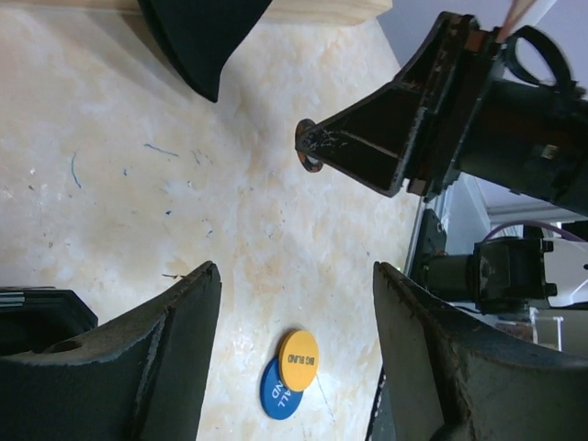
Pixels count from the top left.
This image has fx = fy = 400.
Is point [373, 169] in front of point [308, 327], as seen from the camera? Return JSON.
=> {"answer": true}
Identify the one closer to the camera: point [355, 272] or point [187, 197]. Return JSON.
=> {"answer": "point [187, 197]"}
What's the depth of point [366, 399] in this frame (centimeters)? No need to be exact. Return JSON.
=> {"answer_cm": 40}
